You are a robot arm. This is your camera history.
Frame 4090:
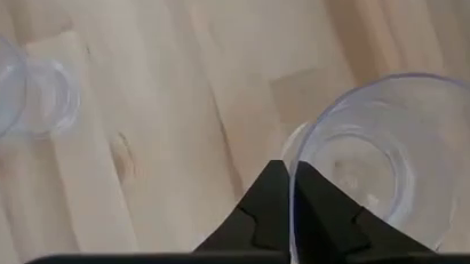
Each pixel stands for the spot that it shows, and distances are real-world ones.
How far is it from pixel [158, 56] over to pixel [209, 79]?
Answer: About 46 millimeters, straight-line.
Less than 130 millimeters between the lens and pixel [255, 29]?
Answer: No
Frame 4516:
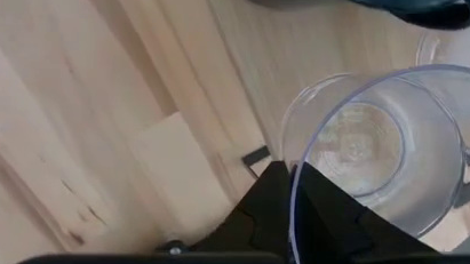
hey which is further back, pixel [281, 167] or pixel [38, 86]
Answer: Pixel [38, 86] lies farther out.
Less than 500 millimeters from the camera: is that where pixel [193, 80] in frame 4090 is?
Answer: Yes
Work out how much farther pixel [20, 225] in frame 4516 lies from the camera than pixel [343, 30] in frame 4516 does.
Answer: 123 millimeters behind.
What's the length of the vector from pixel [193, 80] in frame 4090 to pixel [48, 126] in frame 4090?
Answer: About 120 millimeters, straight-line.
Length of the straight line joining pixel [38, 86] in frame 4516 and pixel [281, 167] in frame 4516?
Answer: Somewhere around 257 millimeters.
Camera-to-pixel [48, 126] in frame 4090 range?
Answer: It's roughly 303 millimeters from the lens.
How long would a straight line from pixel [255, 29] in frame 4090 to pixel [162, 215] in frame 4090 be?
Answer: My estimate is 170 millimeters.
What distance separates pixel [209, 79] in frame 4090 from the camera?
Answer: 305 millimeters from the camera.
